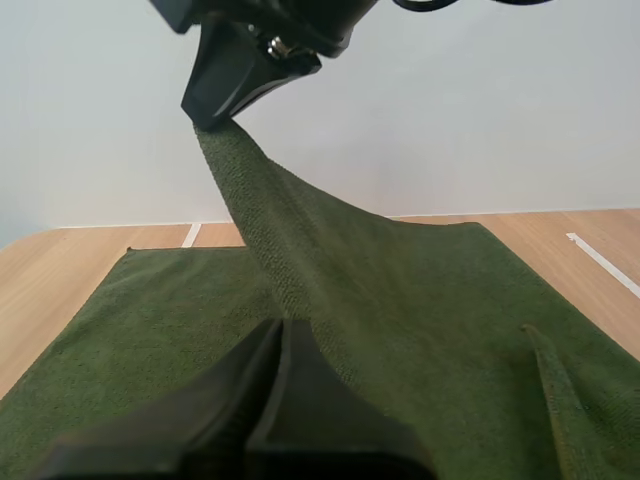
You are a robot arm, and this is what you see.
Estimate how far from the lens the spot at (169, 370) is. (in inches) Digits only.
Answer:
11.2
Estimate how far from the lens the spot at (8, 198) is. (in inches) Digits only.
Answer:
18.4
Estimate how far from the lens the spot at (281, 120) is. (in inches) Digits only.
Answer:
17.0
